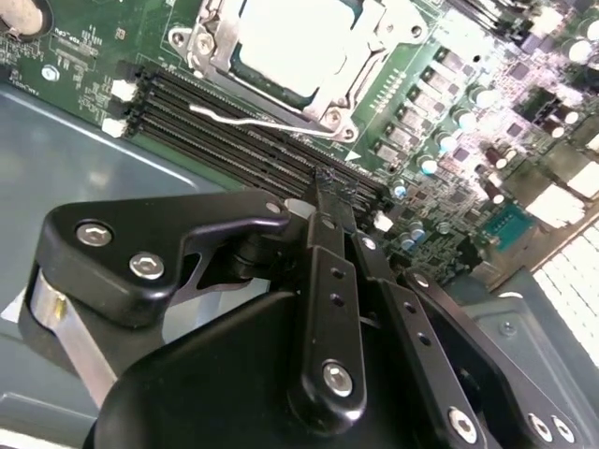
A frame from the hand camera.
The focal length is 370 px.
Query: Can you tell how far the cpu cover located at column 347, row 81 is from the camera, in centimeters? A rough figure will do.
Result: Roughly 17 cm.
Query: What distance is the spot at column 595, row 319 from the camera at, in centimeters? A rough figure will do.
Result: That's 16 cm.
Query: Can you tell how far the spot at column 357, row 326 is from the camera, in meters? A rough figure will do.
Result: 0.08 m.
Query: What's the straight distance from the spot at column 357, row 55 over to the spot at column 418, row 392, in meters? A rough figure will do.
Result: ~0.15 m
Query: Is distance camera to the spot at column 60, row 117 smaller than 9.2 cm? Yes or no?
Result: No.
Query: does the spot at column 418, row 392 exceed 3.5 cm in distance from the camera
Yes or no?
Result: Yes.
